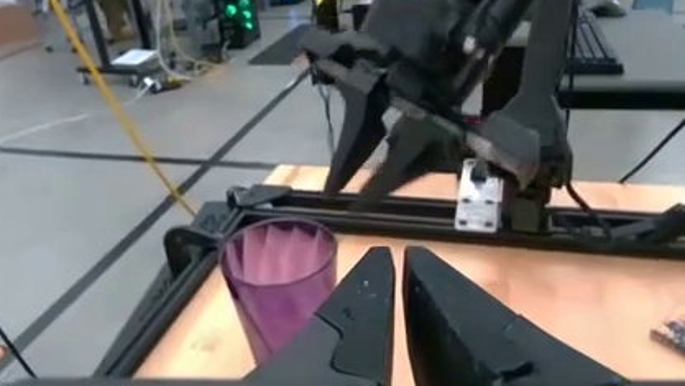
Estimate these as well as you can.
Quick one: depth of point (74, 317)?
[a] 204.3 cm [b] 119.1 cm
[a] 204.3 cm

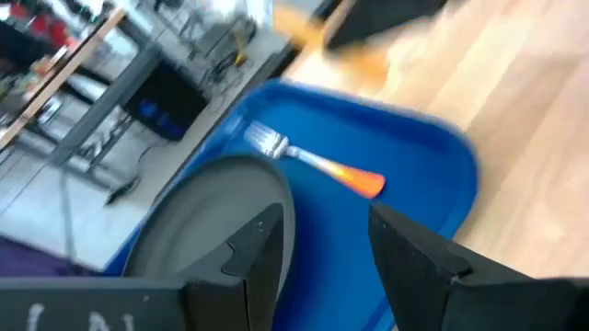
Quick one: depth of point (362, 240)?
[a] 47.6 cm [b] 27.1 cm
[b] 27.1 cm

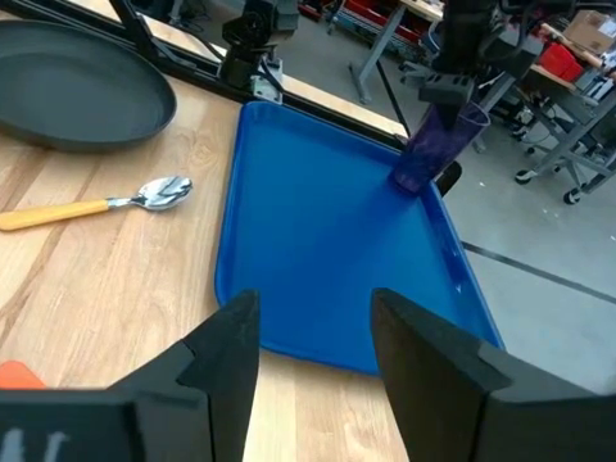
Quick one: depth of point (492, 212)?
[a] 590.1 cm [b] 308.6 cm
[b] 308.6 cm

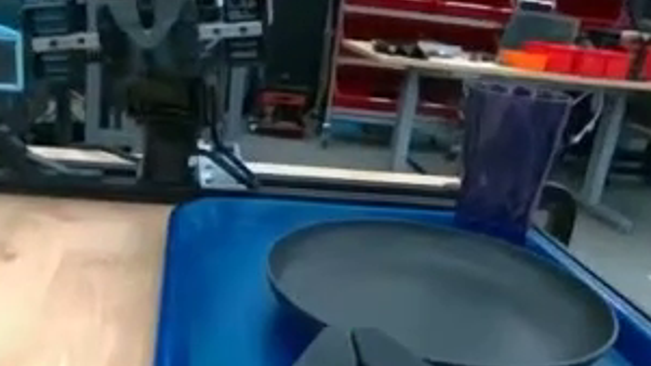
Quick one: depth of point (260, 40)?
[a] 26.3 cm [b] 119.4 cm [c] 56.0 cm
[c] 56.0 cm

